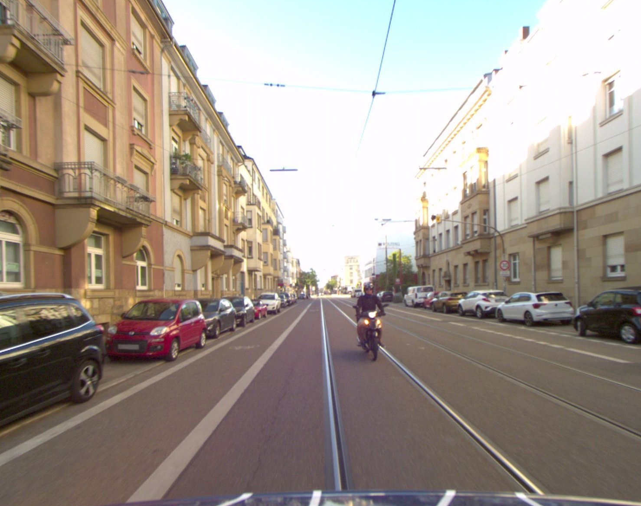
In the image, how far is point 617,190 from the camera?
17.1 meters

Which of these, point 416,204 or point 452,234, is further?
point 416,204

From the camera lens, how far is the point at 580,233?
62.4 ft

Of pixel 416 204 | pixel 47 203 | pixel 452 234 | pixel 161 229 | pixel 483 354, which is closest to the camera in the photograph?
pixel 483 354

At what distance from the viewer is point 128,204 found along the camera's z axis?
15344 millimetres

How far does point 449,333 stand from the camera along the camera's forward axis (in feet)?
49.3

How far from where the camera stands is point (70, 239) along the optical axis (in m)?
11.3

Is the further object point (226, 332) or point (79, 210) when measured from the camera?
point (226, 332)

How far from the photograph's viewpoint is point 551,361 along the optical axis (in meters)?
8.92

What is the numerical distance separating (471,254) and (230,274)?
63.7 feet

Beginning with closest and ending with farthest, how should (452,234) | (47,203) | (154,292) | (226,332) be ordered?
(47,203)
(226,332)
(154,292)
(452,234)

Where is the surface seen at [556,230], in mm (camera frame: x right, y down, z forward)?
(11705, -1013, 19958)

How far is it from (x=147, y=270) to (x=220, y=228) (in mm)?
12530

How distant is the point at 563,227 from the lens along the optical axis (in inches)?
769

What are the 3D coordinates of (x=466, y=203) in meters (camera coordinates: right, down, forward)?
(11.47, -3.74, 31.81)

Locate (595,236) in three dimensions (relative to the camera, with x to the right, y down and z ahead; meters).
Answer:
(12.34, -0.67, 18.03)

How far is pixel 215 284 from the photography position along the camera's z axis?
1140 inches

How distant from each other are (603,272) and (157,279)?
20.0m

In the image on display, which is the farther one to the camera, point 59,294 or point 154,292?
point 154,292

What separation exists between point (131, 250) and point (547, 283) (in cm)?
2074

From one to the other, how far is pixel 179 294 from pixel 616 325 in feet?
61.3

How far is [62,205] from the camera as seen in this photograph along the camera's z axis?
37.1ft

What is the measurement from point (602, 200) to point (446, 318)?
10.2 metres
